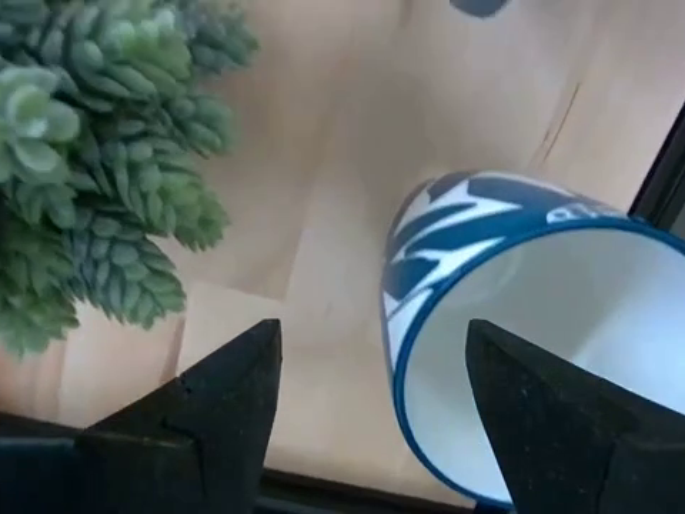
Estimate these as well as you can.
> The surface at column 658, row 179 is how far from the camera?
0.205 m, roughly.
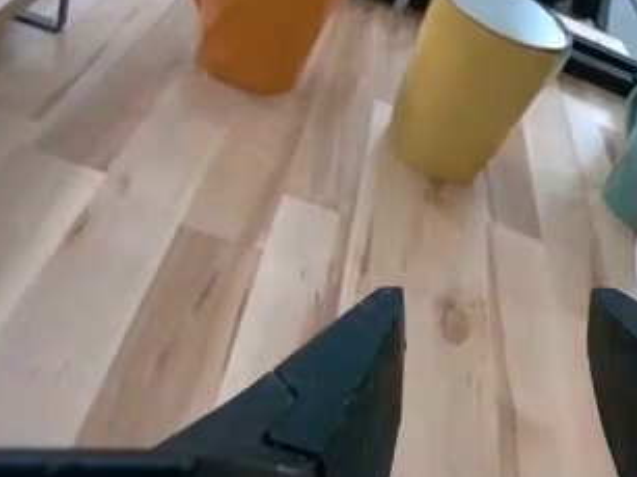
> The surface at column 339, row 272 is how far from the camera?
0.370 m, roughly.
